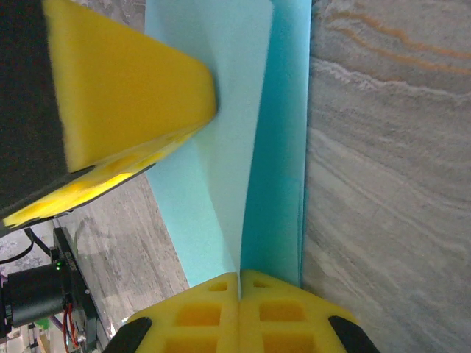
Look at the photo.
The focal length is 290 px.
1. What is the paper near (200, 183)'s position relative to the fingertips, in the tool frame in mm? A rough figure will do. Don't use digits.
left fifteen millimetres, up twenty-two millimetres, forward thirty-one millimetres
